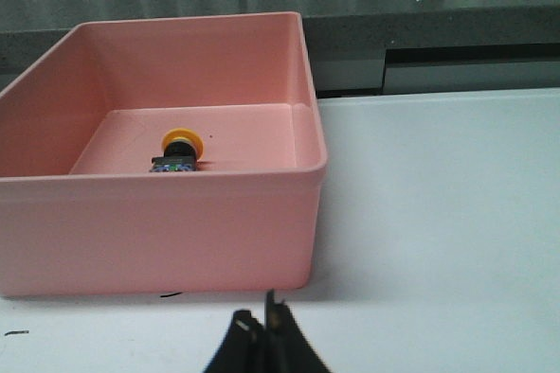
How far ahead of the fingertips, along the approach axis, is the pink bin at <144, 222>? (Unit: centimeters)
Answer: 15.6 cm.
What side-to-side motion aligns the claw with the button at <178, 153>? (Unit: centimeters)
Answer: 7.1 cm to the left.
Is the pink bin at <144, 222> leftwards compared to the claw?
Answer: Yep.
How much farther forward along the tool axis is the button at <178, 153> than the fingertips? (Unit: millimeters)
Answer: 305 mm.
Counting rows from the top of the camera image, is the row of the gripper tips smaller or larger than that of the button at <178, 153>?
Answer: Larger.
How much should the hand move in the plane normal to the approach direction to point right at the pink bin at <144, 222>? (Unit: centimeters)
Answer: 6.8 cm to the left, 2.9 cm down.
